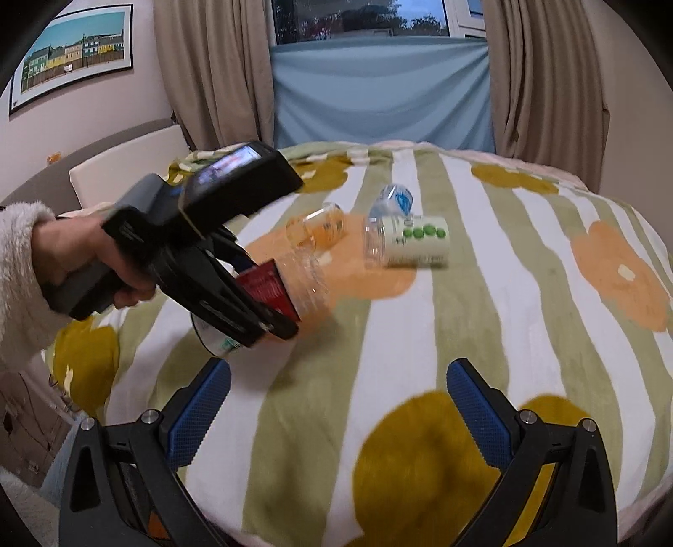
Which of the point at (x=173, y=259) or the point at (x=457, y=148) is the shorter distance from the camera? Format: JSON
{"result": "point at (x=173, y=259)"}
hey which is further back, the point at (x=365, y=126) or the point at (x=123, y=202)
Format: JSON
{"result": "point at (x=365, y=126)"}
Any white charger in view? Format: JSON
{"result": false}
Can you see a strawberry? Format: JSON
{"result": false}
